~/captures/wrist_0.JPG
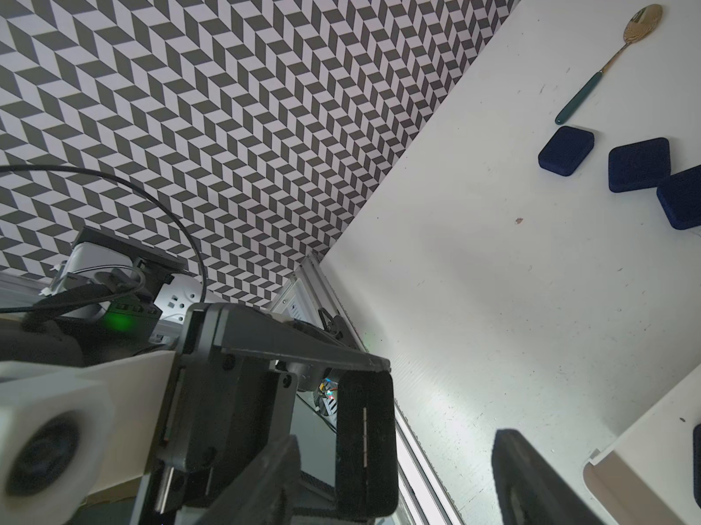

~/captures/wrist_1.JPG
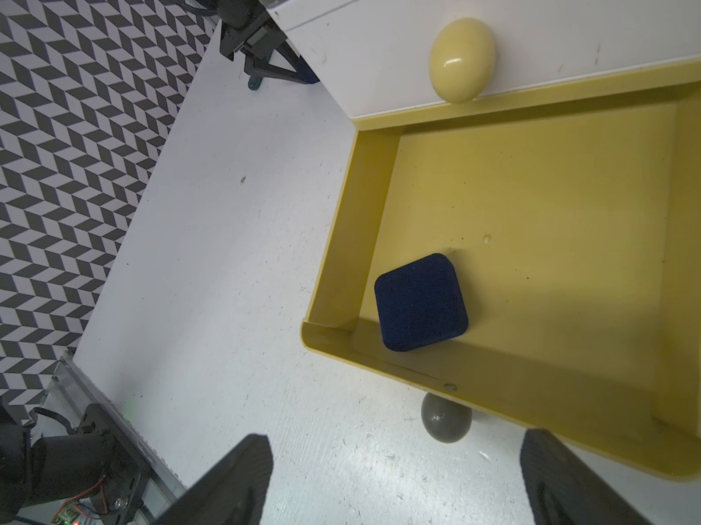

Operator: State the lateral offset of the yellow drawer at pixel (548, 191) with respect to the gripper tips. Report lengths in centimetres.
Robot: 10.7 centimeters to the right
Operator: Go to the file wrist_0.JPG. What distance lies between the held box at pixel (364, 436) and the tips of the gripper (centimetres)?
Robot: 5.1 centimeters
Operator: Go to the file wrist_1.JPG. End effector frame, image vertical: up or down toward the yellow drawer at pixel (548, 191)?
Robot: Up
